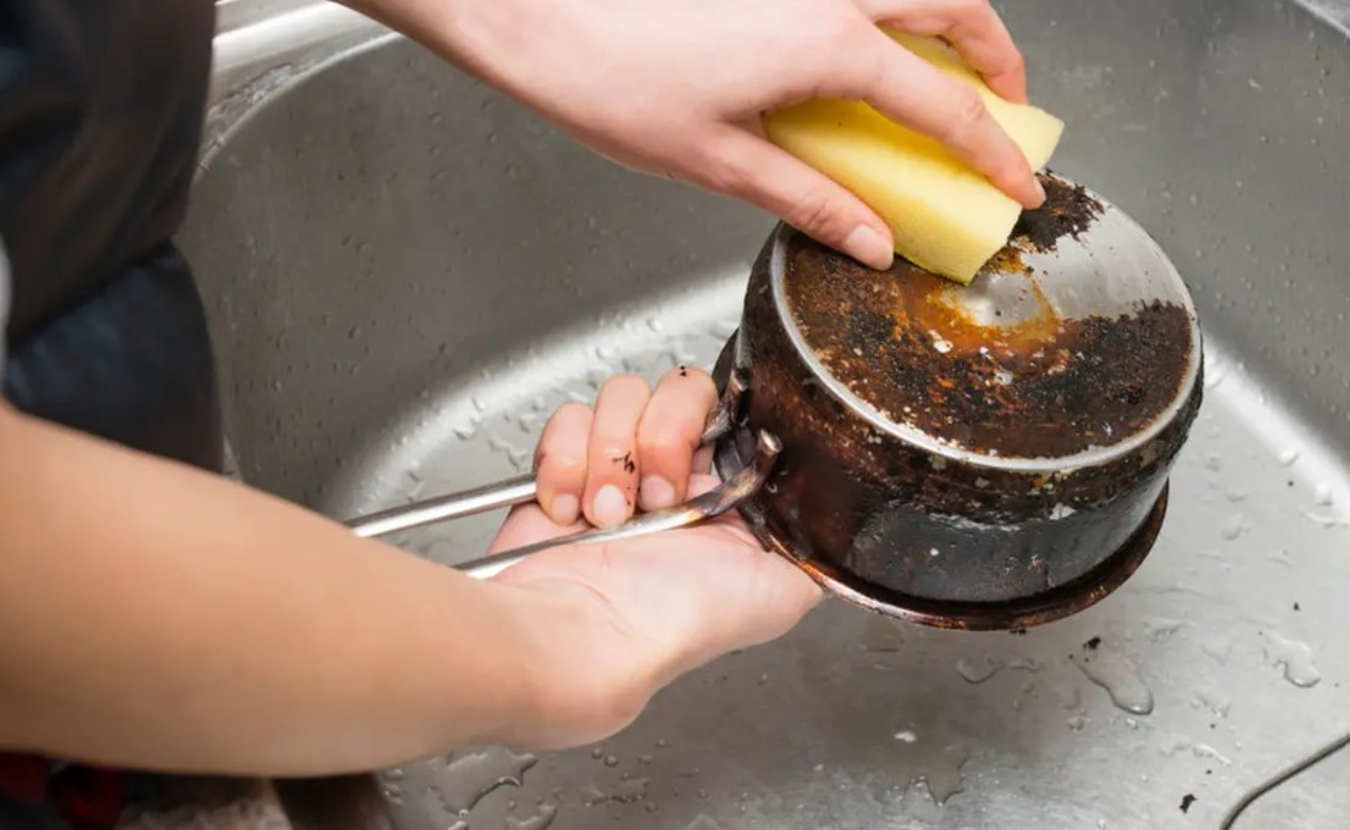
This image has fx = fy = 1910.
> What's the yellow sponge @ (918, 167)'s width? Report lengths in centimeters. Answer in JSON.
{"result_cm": 6.5}
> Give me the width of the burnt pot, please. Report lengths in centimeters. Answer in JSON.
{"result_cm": 14.4}
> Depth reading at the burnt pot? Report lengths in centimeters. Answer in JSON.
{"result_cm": 57.0}
